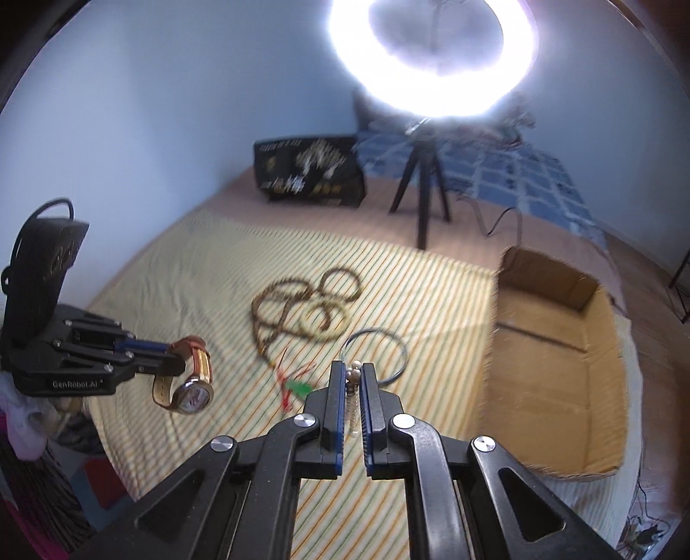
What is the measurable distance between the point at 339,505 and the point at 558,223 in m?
0.702

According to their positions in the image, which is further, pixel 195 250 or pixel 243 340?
pixel 195 250

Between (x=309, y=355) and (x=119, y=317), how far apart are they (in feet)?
1.216

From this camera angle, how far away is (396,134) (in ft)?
3.239

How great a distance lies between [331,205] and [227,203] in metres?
0.266

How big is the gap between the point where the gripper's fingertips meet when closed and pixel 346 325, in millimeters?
178

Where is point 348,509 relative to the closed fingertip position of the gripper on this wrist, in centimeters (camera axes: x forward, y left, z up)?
(4.5, 0.0, -14.3)

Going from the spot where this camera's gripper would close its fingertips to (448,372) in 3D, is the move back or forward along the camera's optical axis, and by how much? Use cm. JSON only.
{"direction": "forward", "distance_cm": 12.7}

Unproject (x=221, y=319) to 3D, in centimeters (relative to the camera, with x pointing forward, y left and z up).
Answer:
(32.6, 16.8, -2.7)

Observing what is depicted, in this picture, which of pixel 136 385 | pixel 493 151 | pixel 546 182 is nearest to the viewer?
pixel 136 385

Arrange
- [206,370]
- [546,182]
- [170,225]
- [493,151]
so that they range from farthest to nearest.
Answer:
[493,151], [546,182], [170,225], [206,370]

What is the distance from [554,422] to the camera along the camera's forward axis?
0.191 m

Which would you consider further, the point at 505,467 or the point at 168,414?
the point at 168,414

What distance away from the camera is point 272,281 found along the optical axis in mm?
369

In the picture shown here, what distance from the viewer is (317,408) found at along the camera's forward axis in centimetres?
9.0

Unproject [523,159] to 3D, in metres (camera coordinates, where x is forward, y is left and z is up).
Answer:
(0.834, -0.757, 0.599)

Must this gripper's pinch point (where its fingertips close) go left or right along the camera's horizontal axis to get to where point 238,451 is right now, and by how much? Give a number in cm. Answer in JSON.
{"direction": "left", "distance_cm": 3.4}

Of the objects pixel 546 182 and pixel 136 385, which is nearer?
pixel 136 385

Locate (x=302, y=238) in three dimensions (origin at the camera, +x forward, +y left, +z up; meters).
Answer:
(0.436, 0.076, 0.103)

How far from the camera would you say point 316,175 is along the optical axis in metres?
0.473

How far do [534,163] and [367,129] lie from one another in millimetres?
788

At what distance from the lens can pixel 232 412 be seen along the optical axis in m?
0.242

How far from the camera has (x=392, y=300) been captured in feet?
1.079

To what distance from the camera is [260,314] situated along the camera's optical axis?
12.86 inches

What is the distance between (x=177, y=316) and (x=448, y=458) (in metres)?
0.394

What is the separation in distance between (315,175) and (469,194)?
37.3 centimetres

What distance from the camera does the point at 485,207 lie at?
1.613 feet
